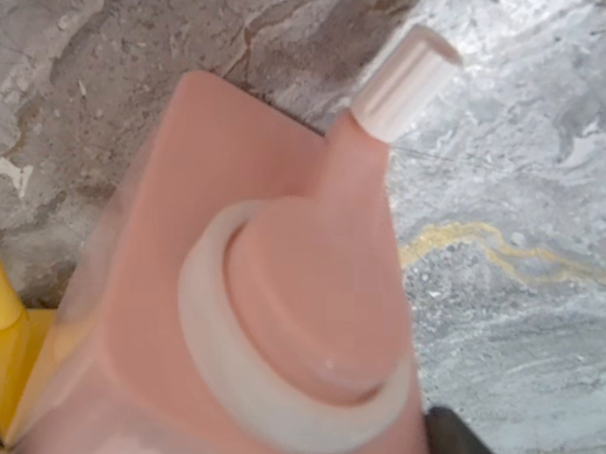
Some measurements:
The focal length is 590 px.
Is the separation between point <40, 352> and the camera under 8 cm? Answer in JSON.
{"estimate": false}
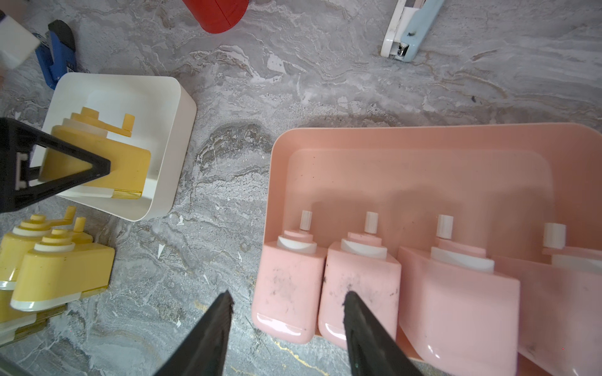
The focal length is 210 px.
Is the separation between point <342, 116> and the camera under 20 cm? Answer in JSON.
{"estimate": false}
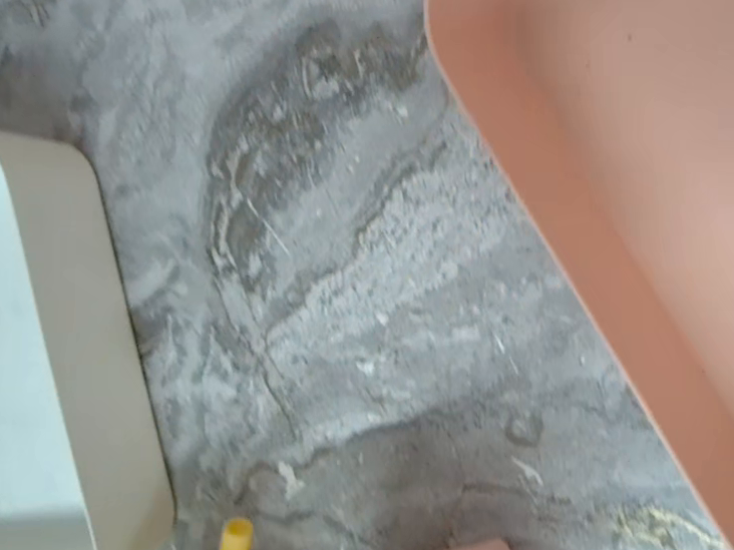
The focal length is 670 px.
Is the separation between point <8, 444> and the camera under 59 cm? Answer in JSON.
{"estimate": true}
